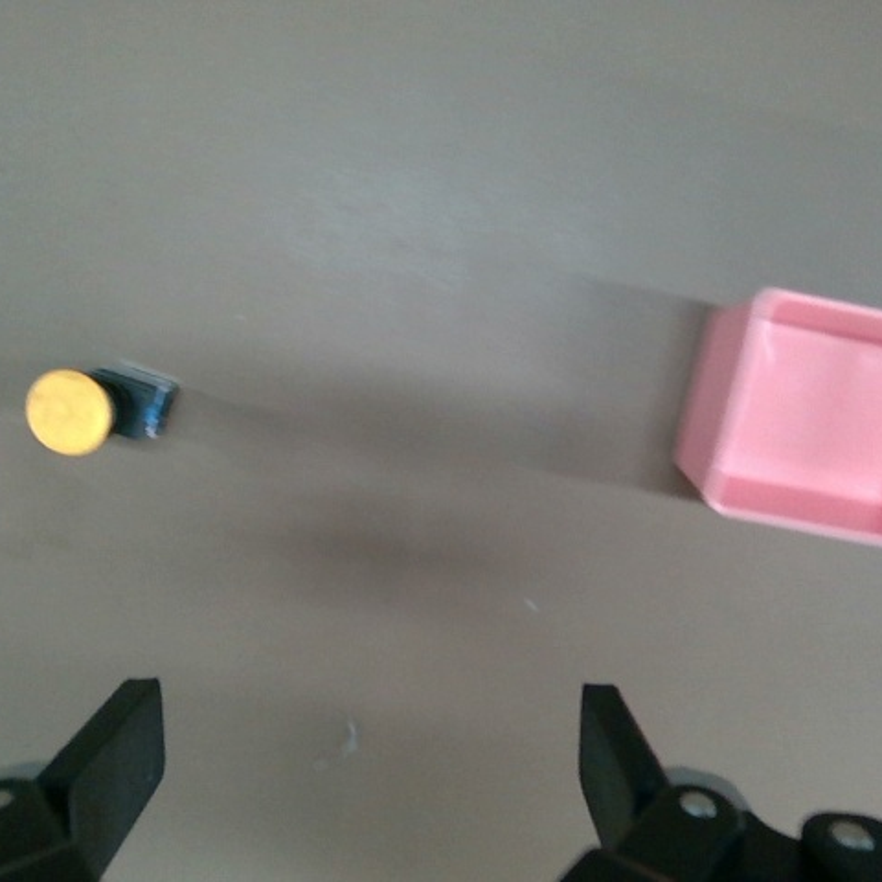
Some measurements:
1. Relative to the pink-red box located at (x=848, y=425), is the gripper on the right or the left in this photo?
Left.
2. Would you say the claw sits to the left of the yellow button located at (x=74, y=410)? Yes or no?
No.
